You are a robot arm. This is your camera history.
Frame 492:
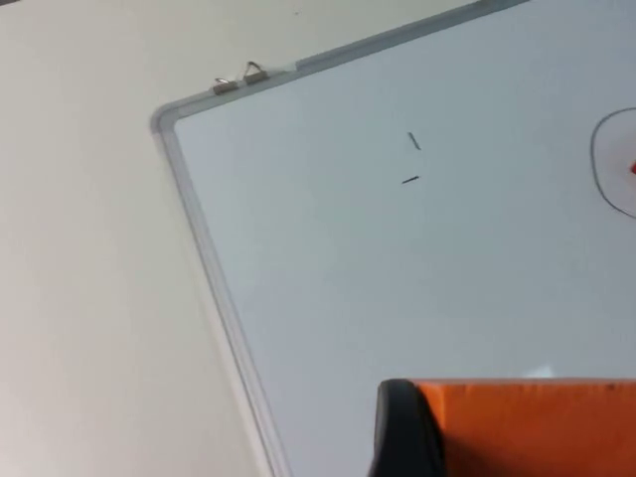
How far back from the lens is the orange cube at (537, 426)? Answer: 10.8cm
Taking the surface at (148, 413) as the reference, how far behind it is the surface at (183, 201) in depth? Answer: 6.7cm
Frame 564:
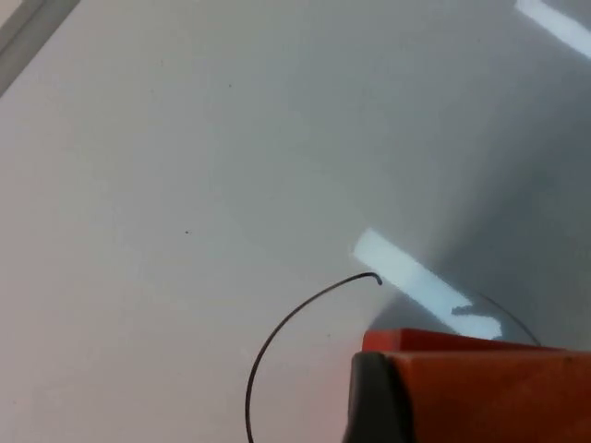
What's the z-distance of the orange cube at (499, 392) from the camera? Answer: 10.6cm
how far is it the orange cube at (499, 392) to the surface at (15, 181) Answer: 18.0cm
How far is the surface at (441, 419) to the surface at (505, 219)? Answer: 13.2cm
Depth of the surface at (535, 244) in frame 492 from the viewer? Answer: 42.8cm
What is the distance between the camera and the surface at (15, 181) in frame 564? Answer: 20.8cm
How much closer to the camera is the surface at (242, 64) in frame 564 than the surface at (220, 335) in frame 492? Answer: 18.7cm
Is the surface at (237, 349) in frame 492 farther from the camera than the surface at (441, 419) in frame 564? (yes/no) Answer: yes
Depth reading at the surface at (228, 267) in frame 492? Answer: 43.0cm
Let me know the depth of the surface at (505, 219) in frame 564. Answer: 21.8cm
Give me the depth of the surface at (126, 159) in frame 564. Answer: 21.2cm
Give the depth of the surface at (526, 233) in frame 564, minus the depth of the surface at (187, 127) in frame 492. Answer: -26.8cm
